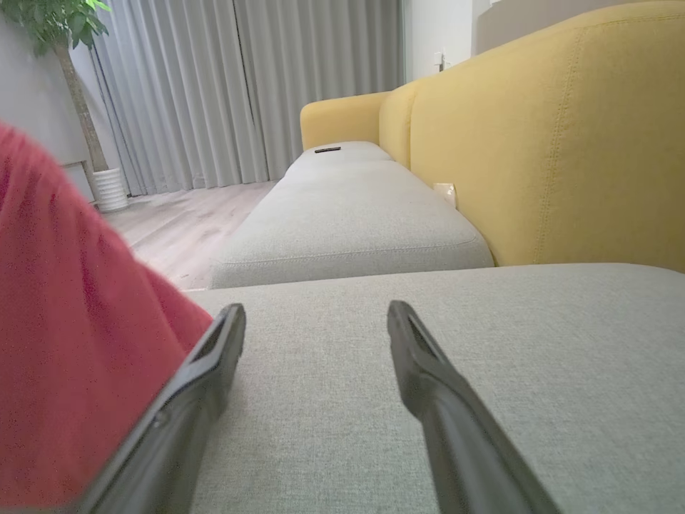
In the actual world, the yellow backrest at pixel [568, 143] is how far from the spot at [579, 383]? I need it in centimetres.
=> Around 41.4cm, point to point.
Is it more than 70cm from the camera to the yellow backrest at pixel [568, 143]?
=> Nope.
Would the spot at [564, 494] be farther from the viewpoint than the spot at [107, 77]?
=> Nope.
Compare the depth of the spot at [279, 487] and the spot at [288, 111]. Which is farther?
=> It's the spot at [288, 111].
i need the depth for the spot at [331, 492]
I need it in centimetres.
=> It's 18.5cm away.
